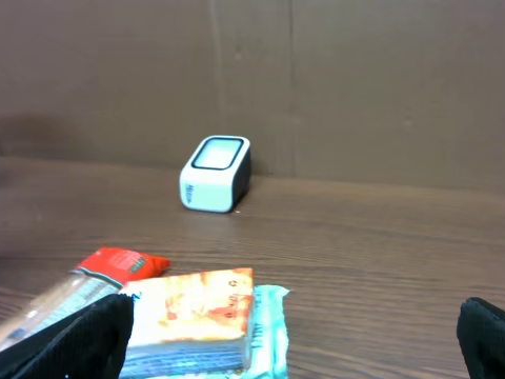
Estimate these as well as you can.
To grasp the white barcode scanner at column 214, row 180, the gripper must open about 11.4 cm.
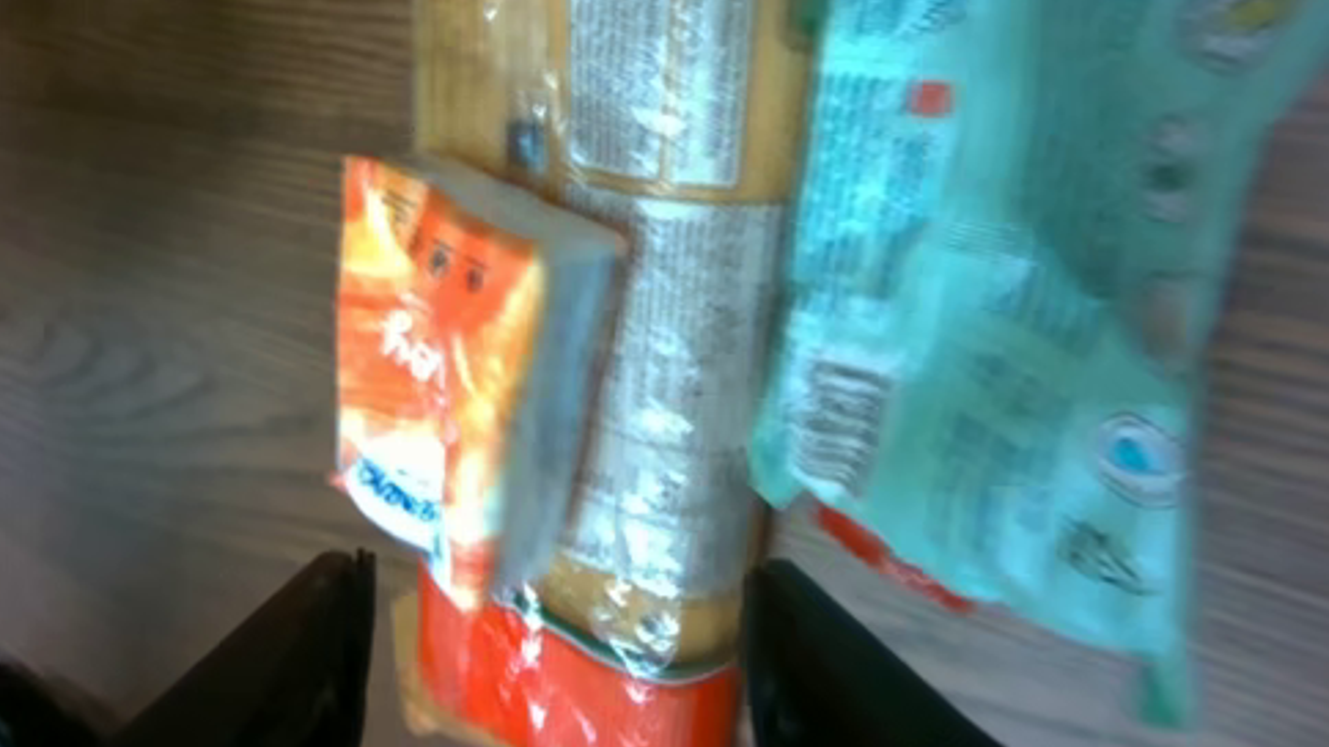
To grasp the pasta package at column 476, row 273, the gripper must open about 4.9 cm.
